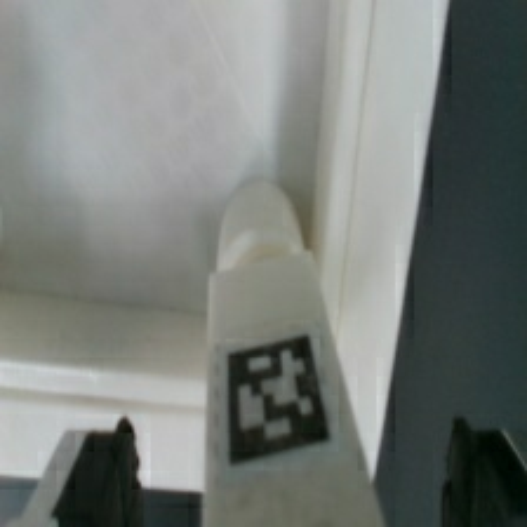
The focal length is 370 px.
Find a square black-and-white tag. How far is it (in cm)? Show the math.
Position in the image: (276, 398)
Edge pixels: (230, 408), (317, 390)
Apparent span = sqrt((317 - 230)^2 + (408 - 390)^2) = 89 px
True span ≈ 2.0 cm
Distance = focal length * true span / apparent span = 370 * 2.0 / 89 = 8.3 cm
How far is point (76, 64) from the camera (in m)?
0.130
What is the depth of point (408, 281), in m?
0.159
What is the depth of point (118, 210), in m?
0.144
